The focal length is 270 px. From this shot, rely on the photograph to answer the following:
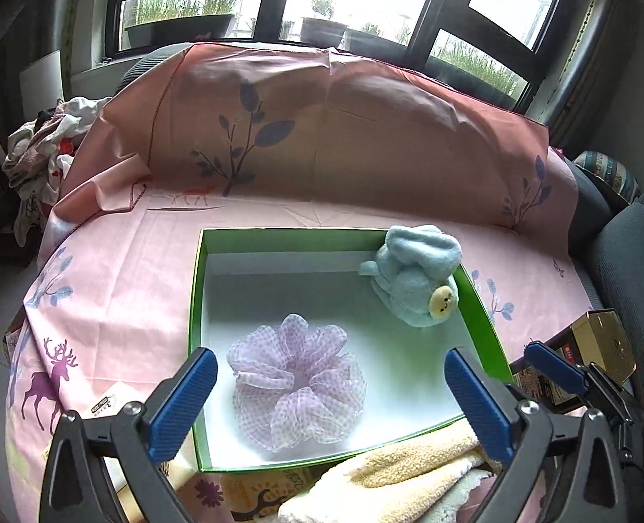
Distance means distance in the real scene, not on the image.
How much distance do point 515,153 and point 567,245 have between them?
37.5 centimetres

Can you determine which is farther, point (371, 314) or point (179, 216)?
point (179, 216)

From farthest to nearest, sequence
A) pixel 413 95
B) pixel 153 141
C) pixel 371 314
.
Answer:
pixel 413 95
pixel 153 141
pixel 371 314

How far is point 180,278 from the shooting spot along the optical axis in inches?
10.65

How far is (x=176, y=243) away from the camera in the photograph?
297 millimetres

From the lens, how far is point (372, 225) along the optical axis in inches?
15.48

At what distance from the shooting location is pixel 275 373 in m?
0.197

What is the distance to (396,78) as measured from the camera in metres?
0.392

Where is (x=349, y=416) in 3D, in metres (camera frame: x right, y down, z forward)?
(0.021, 0.123, 0.192)

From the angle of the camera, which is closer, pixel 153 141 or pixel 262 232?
pixel 262 232

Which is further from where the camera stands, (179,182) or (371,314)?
(179,182)

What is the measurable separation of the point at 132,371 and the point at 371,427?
0.231m

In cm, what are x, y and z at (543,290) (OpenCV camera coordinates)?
(42.9, 5.1, 39.8)

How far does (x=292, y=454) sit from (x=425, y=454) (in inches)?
4.37

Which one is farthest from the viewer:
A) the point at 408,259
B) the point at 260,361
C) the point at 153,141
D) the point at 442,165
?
the point at 442,165

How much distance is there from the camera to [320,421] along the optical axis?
17.9 centimetres

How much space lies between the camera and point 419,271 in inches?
9.61

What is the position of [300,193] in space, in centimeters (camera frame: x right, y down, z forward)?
(-3.5, -10.6, 41.6)

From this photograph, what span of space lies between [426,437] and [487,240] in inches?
16.39

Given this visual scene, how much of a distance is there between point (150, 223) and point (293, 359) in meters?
0.260

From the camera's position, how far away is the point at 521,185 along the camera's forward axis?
1.488 ft

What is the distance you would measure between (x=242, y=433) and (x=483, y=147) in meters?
0.577

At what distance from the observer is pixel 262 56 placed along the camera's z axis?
346mm
